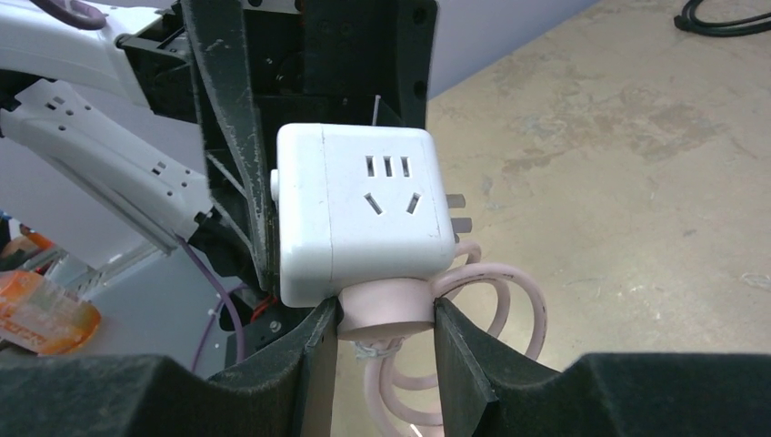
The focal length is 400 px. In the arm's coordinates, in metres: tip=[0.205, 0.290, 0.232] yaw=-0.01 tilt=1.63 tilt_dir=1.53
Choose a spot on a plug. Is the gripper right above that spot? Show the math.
Plug: pixel (357, 190)
Spot straight below the gripper: (387, 293)
Error right in the image ≈ 0.009 m, ignoring height (the point only appears left of the landing spot because of the viewpoint)
Error up in the image ≈ 0.010 m
Image right, in the arm's axes = (cos(yaw), sin(yaw)) = (cos(-0.01), sin(-0.01)) = (1.000, -0.010)
Image up, in the arm's axes = (-sin(yaw), cos(yaw)) = (0.010, 1.000)
Move = error right × image right + error up × image up = 0.009 × (1.000, -0.010) + 0.010 × (0.010, 1.000) = (0.009, 0.010) m
New position = tip + move = (0.205, 0.290) + (0.009, 0.010) = (0.214, 0.300) m
Distance to move = √(0.009² + 0.010²) = 0.013 m
Lined up (within 0.02 m)? 0.013 < 0.02, so yes
